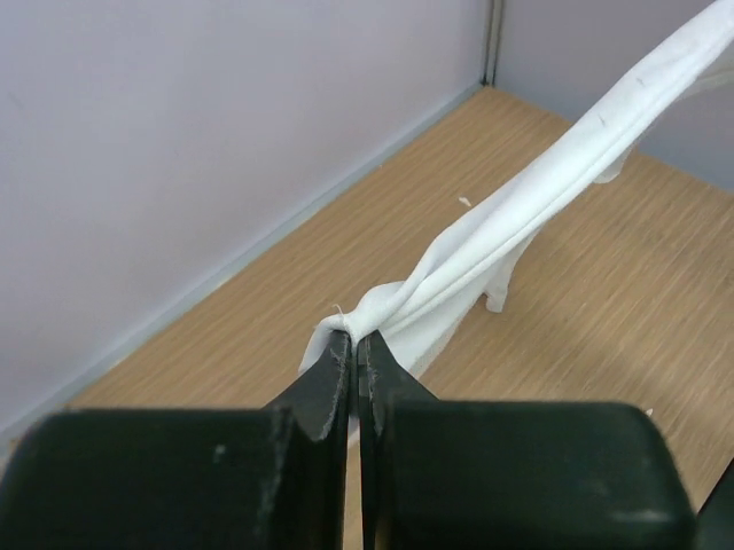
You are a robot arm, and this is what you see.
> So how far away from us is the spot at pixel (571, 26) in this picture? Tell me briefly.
821 millimeters or so.
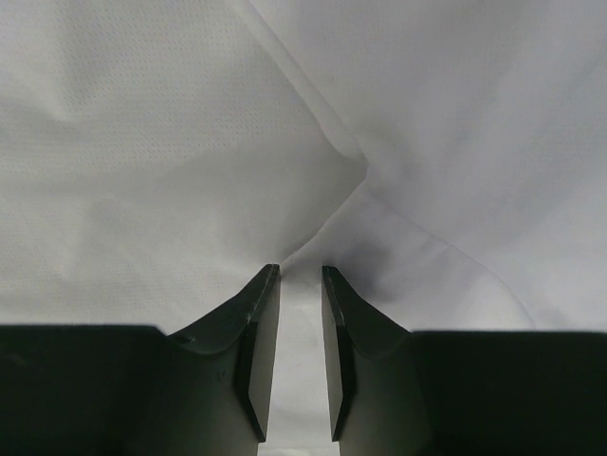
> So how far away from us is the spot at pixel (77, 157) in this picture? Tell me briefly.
127 millimeters or so.
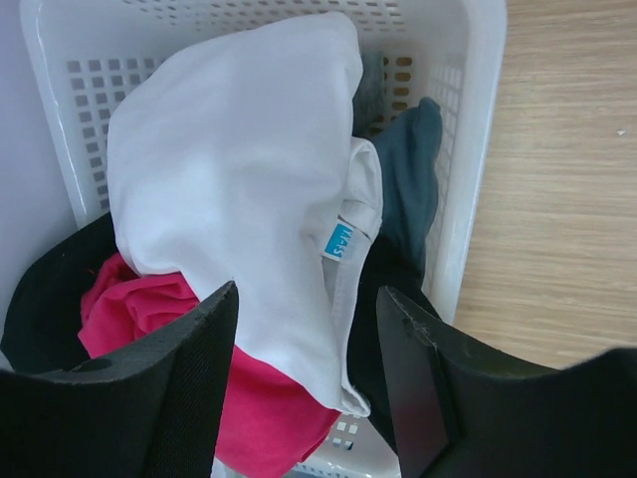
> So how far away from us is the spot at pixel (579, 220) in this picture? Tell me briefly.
273 millimeters or so.
